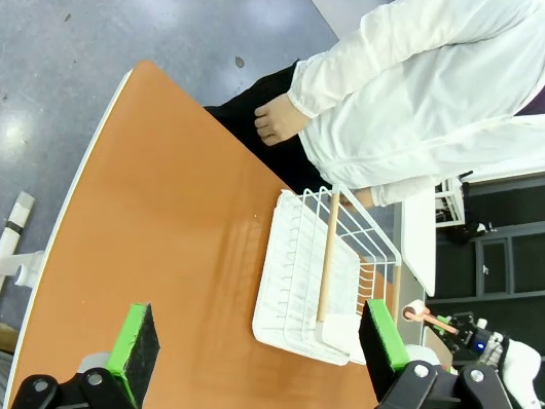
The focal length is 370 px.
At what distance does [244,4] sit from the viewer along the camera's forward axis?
204.4cm

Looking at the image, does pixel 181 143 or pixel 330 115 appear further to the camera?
pixel 330 115

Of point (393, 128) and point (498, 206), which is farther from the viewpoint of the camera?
point (498, 206)

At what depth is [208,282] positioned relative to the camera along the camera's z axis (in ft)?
1.88

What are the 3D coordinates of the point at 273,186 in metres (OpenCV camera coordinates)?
(0.001, -0.037, 0.758)

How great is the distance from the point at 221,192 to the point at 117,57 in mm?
990

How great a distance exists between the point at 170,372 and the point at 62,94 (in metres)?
1.02

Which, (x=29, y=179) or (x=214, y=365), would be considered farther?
(x=29, y=179)

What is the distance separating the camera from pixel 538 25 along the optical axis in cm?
46.6

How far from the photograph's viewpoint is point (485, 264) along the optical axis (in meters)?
3.41

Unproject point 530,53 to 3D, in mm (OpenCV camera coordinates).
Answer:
(444, -257, 494)

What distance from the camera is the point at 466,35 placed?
0.53m

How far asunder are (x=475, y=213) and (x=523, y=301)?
3.706 ft

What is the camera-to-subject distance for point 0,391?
0.39 m

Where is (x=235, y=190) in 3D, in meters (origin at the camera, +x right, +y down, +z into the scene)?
(-0.064, -0.025, 0.658)

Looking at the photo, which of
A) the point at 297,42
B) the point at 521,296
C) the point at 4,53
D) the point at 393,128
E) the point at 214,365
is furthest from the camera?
the point at 521,296

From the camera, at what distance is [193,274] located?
21.68 inches

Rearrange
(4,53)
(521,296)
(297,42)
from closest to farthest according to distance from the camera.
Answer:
(4,53), (297,42), (521,296)

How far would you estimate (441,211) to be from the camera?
353.2cm

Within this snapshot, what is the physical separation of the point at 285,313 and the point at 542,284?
138.90 inches

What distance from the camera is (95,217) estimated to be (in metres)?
0.42

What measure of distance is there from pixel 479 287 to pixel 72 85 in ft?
12.46

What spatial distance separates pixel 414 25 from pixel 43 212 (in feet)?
3.56
